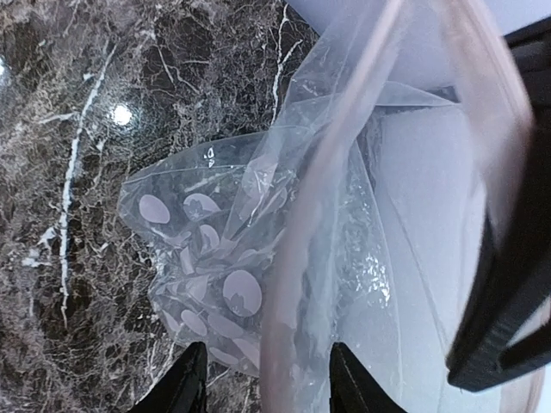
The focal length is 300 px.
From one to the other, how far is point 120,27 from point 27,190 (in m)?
0.189

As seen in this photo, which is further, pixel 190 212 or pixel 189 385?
pixel 190 212

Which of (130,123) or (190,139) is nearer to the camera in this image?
(130,123)

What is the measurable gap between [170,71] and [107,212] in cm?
16.4

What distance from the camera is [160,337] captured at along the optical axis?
0.918 feet

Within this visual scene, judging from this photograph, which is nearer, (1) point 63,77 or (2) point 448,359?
(2) point 448,359

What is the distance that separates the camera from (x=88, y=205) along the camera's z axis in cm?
23.5

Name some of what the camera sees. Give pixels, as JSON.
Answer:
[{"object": "zipper", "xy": [293, 284]}]

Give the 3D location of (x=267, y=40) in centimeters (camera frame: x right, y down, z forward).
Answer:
(0.0, -24.2, 38.4)

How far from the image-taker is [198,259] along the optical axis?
287 mm

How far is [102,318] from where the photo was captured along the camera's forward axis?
0.239 m

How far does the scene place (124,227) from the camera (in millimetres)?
259

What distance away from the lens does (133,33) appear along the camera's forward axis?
255 millimetres

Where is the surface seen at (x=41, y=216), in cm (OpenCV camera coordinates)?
(-19.6, 0.8, 20.5)

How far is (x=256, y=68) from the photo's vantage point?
37.2 centimetres

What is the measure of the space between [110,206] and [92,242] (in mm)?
38

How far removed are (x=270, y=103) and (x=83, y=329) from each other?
35.3 cm

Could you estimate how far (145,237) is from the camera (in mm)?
274
